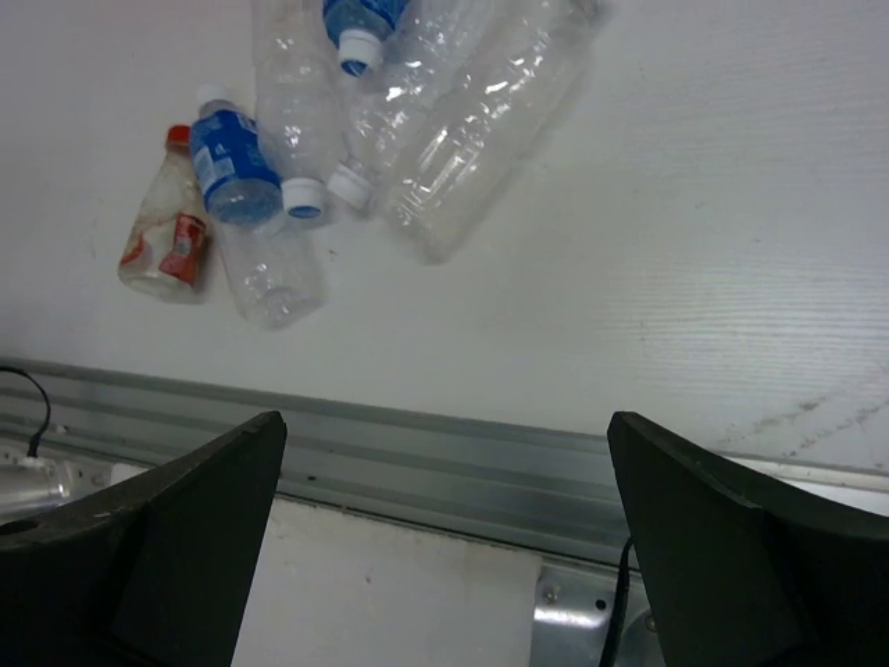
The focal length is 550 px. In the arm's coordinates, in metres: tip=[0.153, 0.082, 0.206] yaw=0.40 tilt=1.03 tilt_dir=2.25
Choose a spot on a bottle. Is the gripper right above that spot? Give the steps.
Bottle: at (520, 75)
Going straight down, the gripper lands at: (589, 412)
Gap right in the image ≈ -0.036 m
Gap up in the image ≈ 0.237 m
Image right, in the arm's axes = (cos(yaw), sin(yaw)) = (cos(0.40), sin(0.40)) = (0.921, 0.389)
Image up, in the arm's axes = (-sin(yaw), cos(yaw)) = (-0.389, 0.921)
Move = gap right × image right + gap up × image up = -0.036 × (0.921, 0.389) + 0.237 × (-0.389, 0.921) = (-0.125, 0.204) m
Goal = tip + move = (0.153, 0.082) + (-0.125, 0.204) = (0.028, 0.286) m
Length of the move = √((-0.125)² + 0.204²) = 0.239 m
Lined up (within 0.02 m)? 0.239 ≥ 0.02, so no
